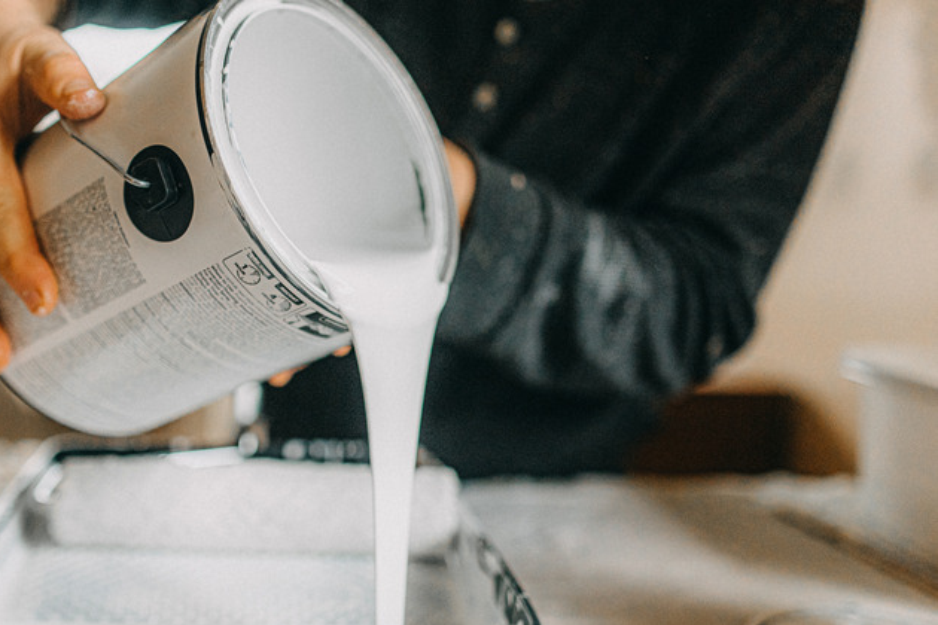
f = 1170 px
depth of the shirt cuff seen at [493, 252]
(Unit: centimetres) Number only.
56.1
